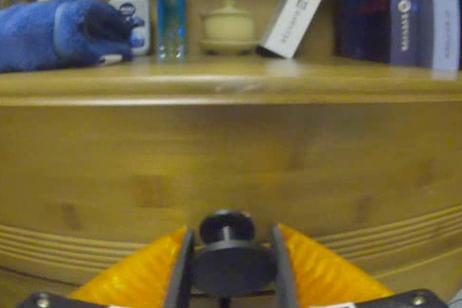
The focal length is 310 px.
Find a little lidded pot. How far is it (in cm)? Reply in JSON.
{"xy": [229, 25], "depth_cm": 38.5}
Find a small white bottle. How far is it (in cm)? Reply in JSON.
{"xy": [131, 7], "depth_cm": 38.7}
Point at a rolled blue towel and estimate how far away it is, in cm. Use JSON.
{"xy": [20, 36], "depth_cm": 17.7}
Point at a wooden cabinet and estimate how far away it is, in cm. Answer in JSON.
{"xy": [208, 165], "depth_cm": 14.8}
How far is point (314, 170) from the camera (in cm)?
15.8
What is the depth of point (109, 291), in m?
0.084
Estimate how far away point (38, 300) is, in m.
0.063
